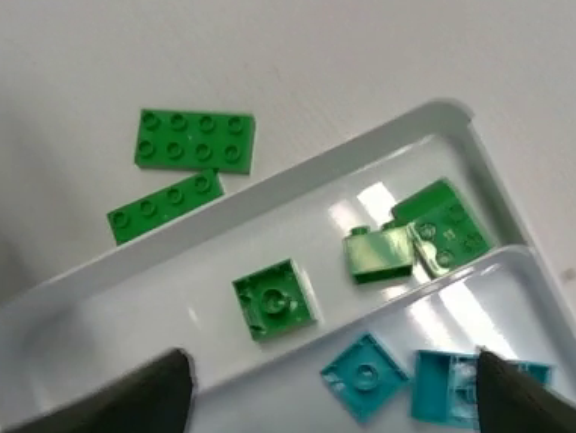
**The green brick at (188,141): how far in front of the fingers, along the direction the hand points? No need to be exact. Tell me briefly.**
Estimated 0.19 metres.

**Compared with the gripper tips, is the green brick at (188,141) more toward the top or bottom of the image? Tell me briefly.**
The green brick at (188,141) is closer to the top edge than the gripper tips.

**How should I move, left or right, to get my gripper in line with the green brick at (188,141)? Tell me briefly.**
left

